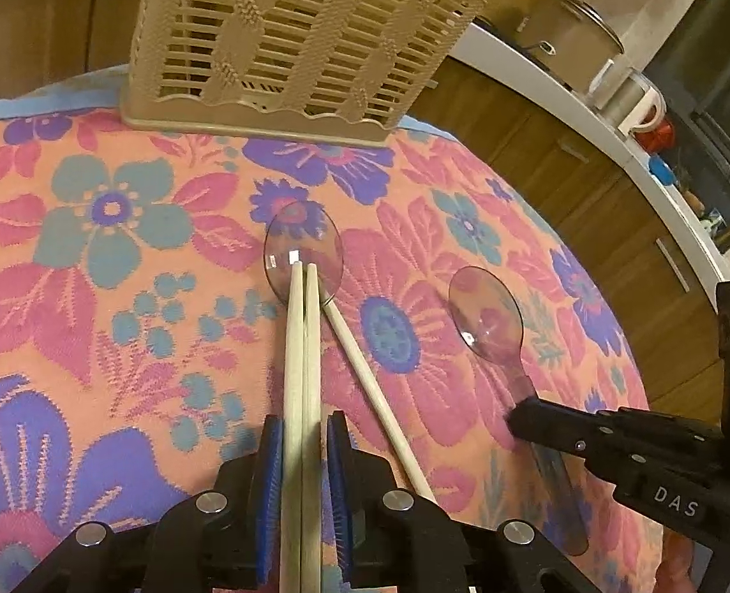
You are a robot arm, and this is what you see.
Would you say the surface at (x=320, y=145) or the surface at (x=418, y=40) is farther from the camera? the surface at (x=320, y=145)
I want to know how far the surface at (x=301, y=125) is from the camera. about 22.6 centimetres
Along the optical axis, what's the offset from the surface at (x=180, y=120) to the surface at (x=480, y=147)? about 40.3 centimetres
Next, the distance between the surface at (x=320, y=145) and the surface at (x=480, y=147). about 43.4 centimetres
